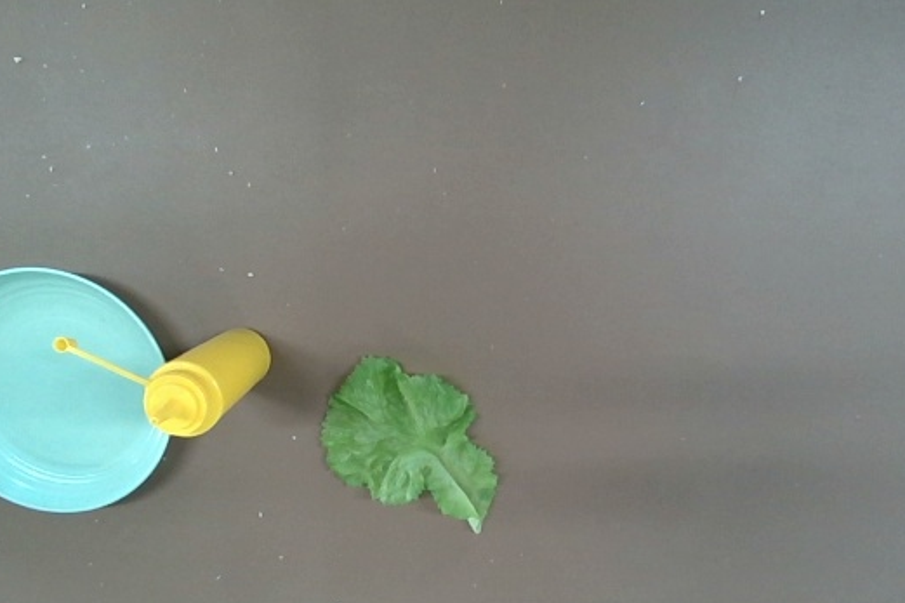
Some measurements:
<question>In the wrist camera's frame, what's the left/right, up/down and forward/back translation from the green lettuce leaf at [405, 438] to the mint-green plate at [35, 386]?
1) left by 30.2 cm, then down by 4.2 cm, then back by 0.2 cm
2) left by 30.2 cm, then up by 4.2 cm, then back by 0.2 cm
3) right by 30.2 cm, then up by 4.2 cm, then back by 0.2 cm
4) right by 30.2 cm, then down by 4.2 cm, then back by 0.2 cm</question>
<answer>2)</answer>
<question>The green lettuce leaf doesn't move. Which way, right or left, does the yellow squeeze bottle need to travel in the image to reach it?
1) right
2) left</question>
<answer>1)</answer>
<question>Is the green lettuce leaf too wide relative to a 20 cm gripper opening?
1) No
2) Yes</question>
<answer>1)</answer>
